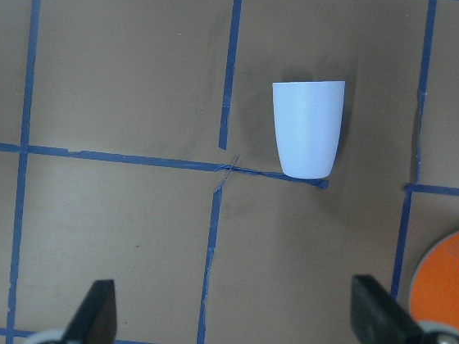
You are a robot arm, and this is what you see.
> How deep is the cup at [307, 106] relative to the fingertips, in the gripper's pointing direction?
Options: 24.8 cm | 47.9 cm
24.8 cm
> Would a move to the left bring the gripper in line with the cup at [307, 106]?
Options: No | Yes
No
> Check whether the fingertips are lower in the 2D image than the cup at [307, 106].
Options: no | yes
yes
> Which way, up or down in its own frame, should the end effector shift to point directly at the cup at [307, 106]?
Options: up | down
up
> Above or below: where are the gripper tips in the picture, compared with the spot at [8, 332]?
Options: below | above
above
